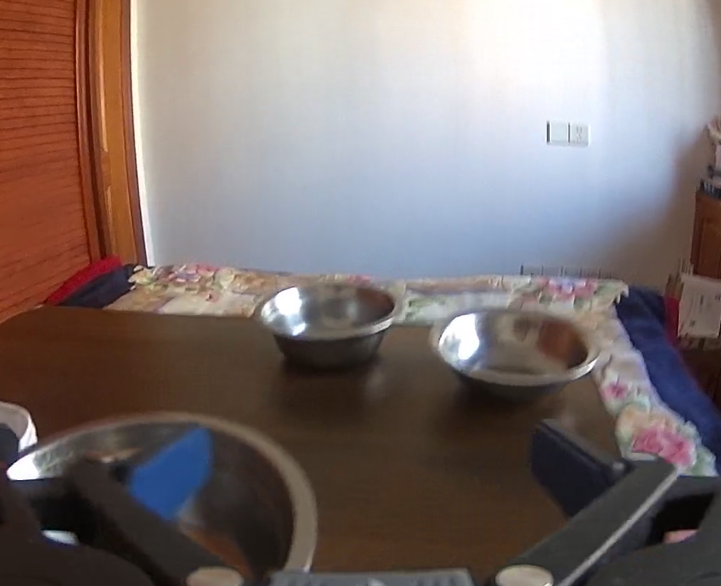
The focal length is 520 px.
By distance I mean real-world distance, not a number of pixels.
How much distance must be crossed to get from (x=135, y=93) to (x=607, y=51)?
2.11 metres

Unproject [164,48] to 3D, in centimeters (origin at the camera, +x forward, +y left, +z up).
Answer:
(215.3, 91.8, 114.6)

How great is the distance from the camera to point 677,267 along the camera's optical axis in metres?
1.94

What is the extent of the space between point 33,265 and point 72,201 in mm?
228

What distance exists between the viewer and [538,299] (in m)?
1.29

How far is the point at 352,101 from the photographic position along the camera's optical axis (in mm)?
2067

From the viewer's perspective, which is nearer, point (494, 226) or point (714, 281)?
point (714, 281)

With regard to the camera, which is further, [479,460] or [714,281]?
[714,281]

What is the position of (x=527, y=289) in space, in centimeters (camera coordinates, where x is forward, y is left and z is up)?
(136.4, -44.7, 1.2)

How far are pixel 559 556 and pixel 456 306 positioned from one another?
1256mm

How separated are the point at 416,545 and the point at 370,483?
5.8cm

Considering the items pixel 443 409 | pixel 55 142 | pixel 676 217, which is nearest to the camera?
pixel 443 409

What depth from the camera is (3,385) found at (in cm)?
40.6

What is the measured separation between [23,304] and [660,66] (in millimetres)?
2319

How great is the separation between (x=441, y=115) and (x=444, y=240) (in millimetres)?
512

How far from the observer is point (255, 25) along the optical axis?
2045mm

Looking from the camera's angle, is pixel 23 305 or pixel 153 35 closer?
pixel 23 305

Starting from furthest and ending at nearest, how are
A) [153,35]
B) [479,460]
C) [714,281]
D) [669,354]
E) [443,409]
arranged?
[153,35] → [714,281] → [669,354] → [443,409] → [479,460]

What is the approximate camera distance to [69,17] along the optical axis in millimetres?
1138

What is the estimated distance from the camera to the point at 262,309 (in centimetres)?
45.9

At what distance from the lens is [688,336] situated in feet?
5.32

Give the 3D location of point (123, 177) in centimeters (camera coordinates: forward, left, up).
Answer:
(223.4, 110.1, 53.9)

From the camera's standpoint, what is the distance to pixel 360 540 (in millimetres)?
250
